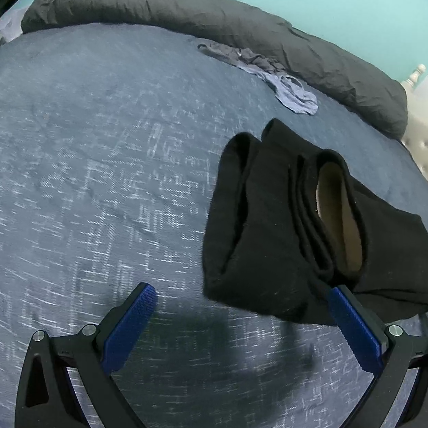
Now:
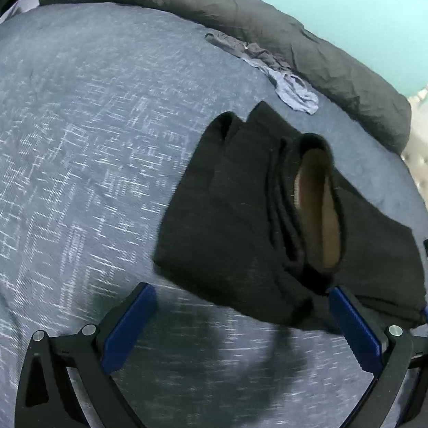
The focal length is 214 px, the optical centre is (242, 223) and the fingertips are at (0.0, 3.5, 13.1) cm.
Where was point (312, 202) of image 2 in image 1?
[330, 210]
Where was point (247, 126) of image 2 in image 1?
[264, 147]
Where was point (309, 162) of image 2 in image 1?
[325, 174]
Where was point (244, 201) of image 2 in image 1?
[275, 221]
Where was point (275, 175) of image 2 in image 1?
[298, 191]
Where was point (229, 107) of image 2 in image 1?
[238, 122]
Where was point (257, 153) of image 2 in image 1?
[276, 171]
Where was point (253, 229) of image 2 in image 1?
[286, 246]
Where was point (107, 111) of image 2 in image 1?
[124, 142]
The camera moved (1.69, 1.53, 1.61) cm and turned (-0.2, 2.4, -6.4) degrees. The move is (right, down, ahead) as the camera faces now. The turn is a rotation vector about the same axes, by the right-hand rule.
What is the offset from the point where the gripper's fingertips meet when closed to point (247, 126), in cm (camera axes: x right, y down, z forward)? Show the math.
Match in image 1: (264, 147)
Lens distortion: too large to triangulate
Estimated depth: about 17.1 cm
Right of the camera: about 0.5 cm
Down from the camera: about -8.3 cm
Offset = (right, down, depth) - fingertips = (0.5, -8.3, 17.1) - (0.0, 3.5, 13.1) = (0.5, -11.8, 4.0) cm
Between the fingers? no
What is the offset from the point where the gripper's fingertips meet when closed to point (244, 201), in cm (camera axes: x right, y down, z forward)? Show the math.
Match in image 1: (275, 221)
Lens distortion: small
Without the rotation = (275, 221) rotated by (0.2, -2.4, 6.4) degrees = (266, 223)
Parallax in x = 266 - 244 = 22 px
Pixels from centre = 266 - 242 = 24 px
Depth = (focal length * move right - pixels from centre * move ahead) / parallax = (214 * 1.69 - 24 * 1.61) / 22 = (361.66 - 38.64) / 22 = 323.02 / 22 = 14.7 cm
Right of the camera = (x - centre x) * depth / focal length = (244 - 242) * 14.7 / 214 = 0.1 cm
Down from the camera = (y - centre y) * depth / focal length = (201 - 223) * 14.7 / 214 = -1.5 cm
Offset = (right, down, depth) - fingertips = (0.1, -1.5, 14.7) - (0.0, 3.5, 13.1) = (0.1, -5.0, 1.6) cm
Between the fingers? no
